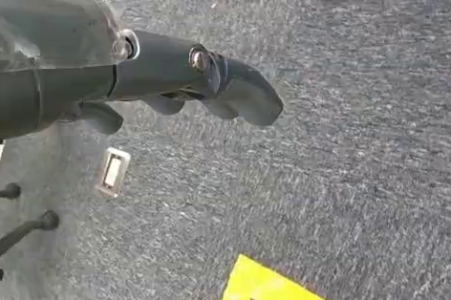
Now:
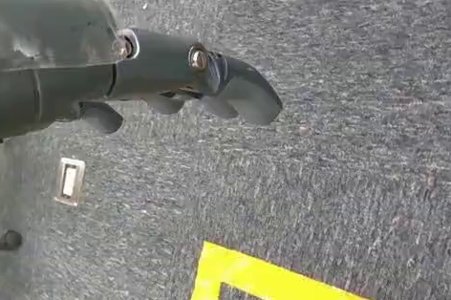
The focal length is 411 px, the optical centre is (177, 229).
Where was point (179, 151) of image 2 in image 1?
[227, 158]
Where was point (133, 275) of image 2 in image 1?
[162, 275]
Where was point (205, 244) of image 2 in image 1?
[240, 257]
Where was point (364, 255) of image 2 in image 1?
[409, 298]
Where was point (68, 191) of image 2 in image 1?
[110, 181]
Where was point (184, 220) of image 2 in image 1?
[222, 229]
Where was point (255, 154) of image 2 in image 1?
[306, 173]
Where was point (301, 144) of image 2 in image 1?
[357, 170]
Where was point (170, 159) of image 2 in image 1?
[217, 164]
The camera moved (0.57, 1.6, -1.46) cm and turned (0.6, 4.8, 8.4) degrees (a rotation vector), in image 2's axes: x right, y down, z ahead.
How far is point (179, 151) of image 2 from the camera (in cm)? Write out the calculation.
In image 1: (227, 158)
Lens distortion: small
Corrected for the turn = (227, 158) rotated by (-0.6, -4.8, -8.4) degrees = (182, 159)
Parallax in y = 159 − 151 = 8 px, too small to triangulate
Depth ≈ 75.1 cm
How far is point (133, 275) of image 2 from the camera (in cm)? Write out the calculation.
In image 1: (162, 275)
Lens distortion: small
Corrected for the turn = (162, 275) rotated by (-0.6, -4.8, -8.4) degrees = (135, 284)
Parallax in y = 284 − 275 = 9 px, too small to triangulate
Depth ≈ 82.4 cm
